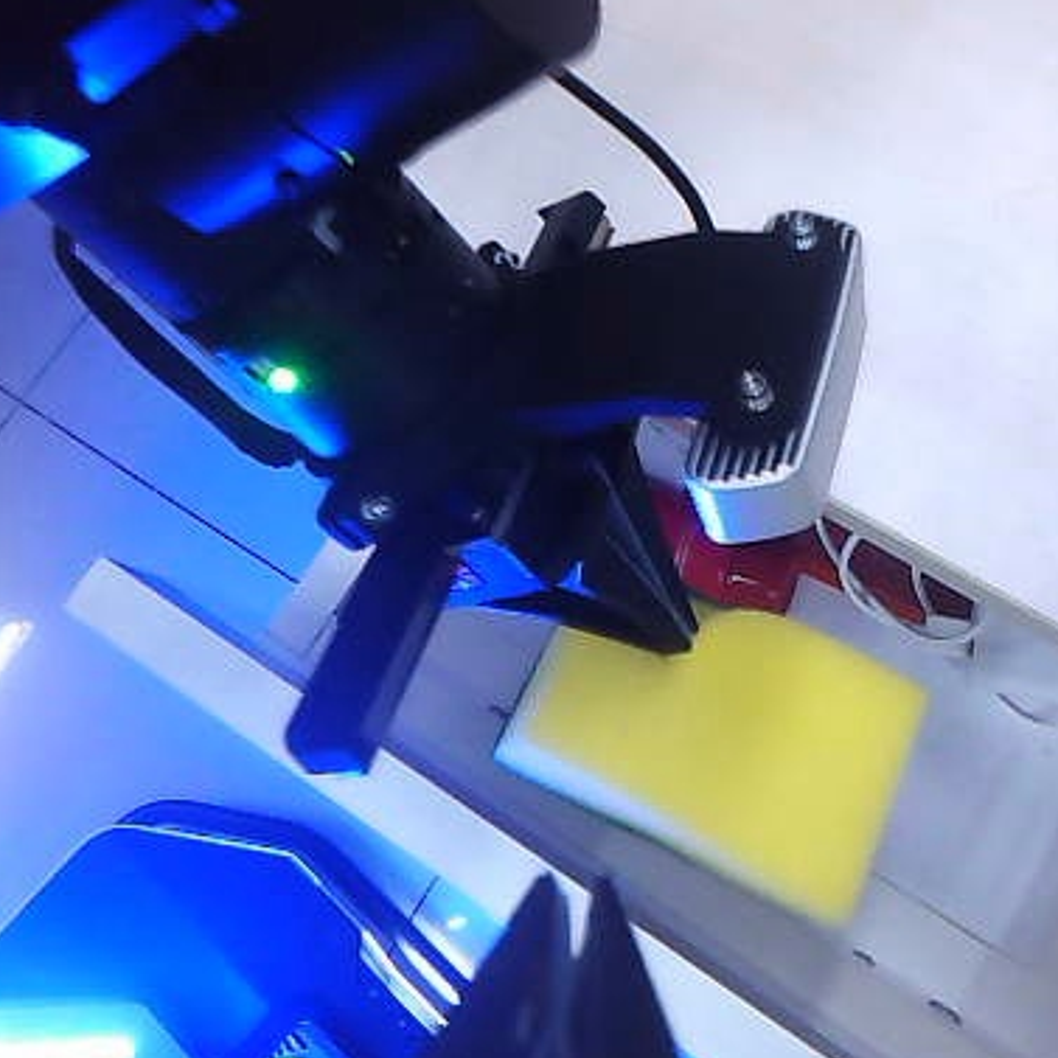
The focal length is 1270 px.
What does the sponge measure across? Reply in plain English.
=> The sponge measures 6.7 cm across.
Depth to the sponge, please. Reply in plain English.
=> The camera's distance to the sponge comes out to 34.1 cm.
How much length does the sponge have? Reply in plain English.
=> The span of the sponge along its longest direction is 10.7 cm.
